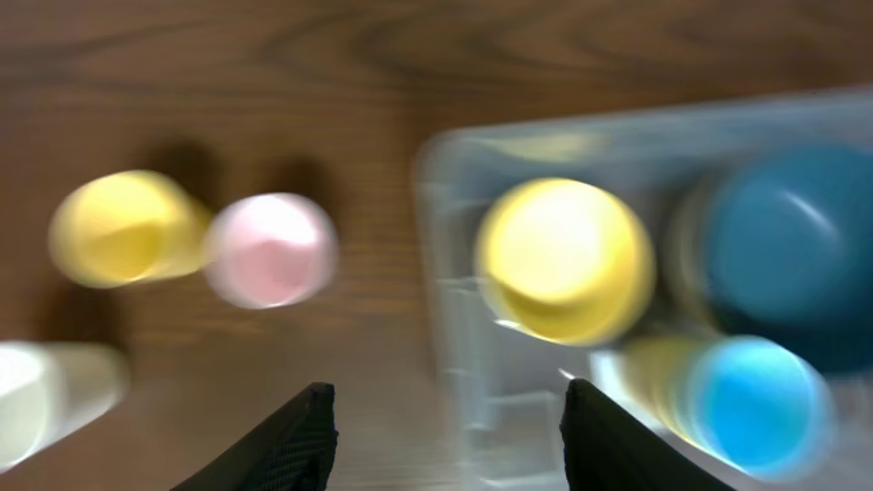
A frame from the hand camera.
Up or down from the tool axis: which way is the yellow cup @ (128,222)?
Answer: down
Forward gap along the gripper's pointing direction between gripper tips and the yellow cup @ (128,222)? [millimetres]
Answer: 235 mm
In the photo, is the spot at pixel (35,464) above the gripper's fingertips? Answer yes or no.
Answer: no
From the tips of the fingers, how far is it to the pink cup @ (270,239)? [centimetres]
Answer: 26.5 cm
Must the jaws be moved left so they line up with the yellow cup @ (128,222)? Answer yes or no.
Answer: yes
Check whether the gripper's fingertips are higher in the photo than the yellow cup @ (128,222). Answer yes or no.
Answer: no
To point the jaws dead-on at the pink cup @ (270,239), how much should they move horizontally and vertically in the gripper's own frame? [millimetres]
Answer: 124 mm left, then 67 mm down
